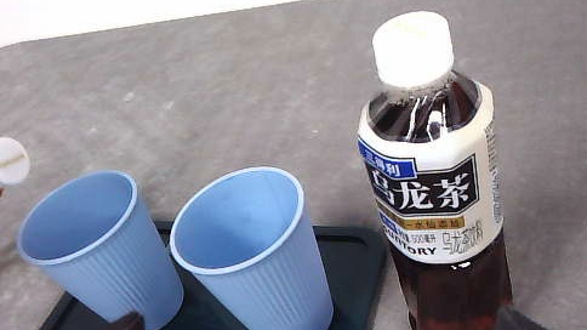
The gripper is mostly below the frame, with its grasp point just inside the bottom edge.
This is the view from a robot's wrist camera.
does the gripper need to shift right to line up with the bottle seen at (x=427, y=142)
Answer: yes
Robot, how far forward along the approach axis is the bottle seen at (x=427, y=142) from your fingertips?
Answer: About 110 mm, forward only.
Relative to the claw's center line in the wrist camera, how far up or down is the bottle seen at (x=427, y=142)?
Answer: Roughly 12 mm up.
